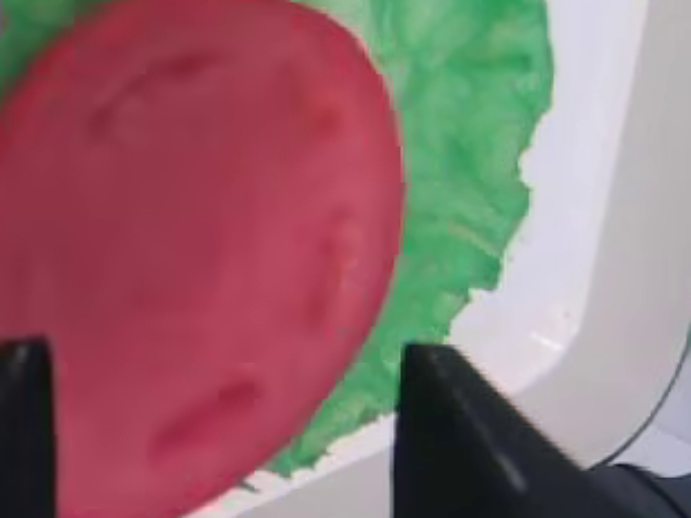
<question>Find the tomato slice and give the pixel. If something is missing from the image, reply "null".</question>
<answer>174,248</answer>
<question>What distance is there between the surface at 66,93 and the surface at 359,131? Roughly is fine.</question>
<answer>42mm</answer>
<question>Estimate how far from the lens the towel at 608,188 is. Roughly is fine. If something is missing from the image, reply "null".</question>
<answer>null</answer>
